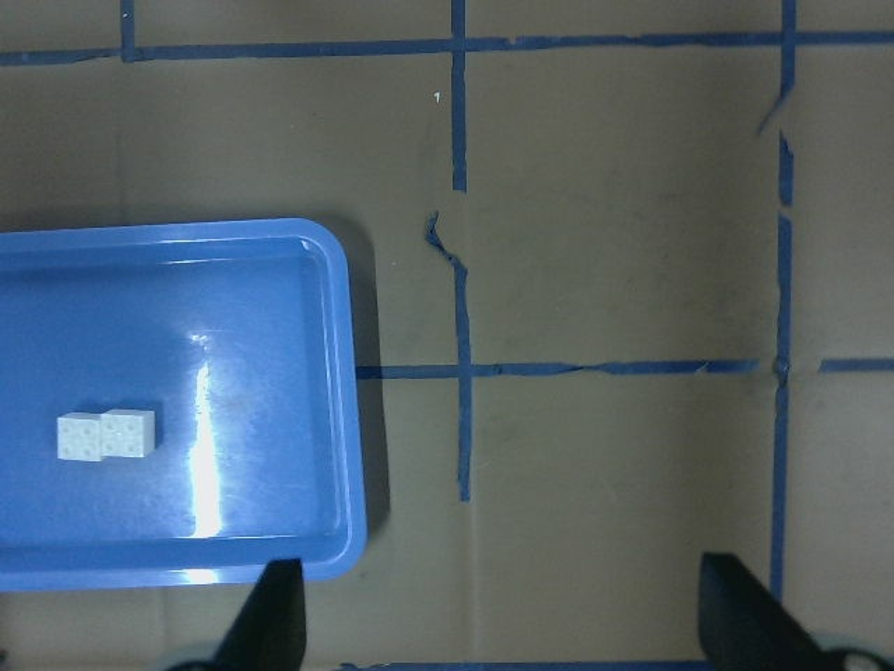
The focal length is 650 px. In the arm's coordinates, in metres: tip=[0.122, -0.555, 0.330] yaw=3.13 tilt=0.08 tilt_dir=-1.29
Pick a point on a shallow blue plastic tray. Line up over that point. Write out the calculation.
Shallow blue plastic tray: pixel (213, 327)
Where the gripper would land: (478, 396)
Error right in the image ~ -0.200 m
Error up in the image ~ 0.058 m
Image right, in the arm's axes = (cos(yaw), sin(yaw)) = (cos(3.13), sin(3.13)) = (-1.000, 0.012)
Image up, in the arm's axes = (-sin(yaw), cos(yaw)) = (-0.012, -1.000)
Move = error right * image right + error up * image up = -0.200 * (-1.000, 0.012) + 0.058 * (-0.012, -1.000) = (0.199, -0.060) m
Goal = tip + move = (0.122, -0.555) + (0.199, -0.060) = (0.321, -0.615) m
Length of the move = sqrt(0.199**2 + (-0.060)**2) = 0.208 m
Lined up before the move (within 0.02 m)? 0.208 >= 0.02, so no
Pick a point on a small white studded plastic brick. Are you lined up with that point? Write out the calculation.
Small white studded plastic brick: pixel (129, 429)
Where the gripper would land: (478, 396)
Error right in the image ~ -0.261 m
Error up in the image ~ -0.016 m
Image right, in the arm's axes = (cos(yaw), sin(yaw)) = (cos(3.13), sin(3.13)) = (-1.000, 0.012)
Image up, in the arm's axes = (-sin(yaw), cos(yaw)) = (-0.012, -1.000)
Move = error right * image right + error up * image up = -0.261 * (-1.000, 0.012) + (-0.016) * (-0.012, -1.000) = (0.261, 0.013) m
Goal = tip + move = (0.122, -0.555) + (0.261, 0.013) = (0.383, -0.542) m
Length of the move = sqrt(0.261**2 + 0.013**2) = 0.261 m
Lined up (within 0.02 m)? 0.261 >= 0.02, so no
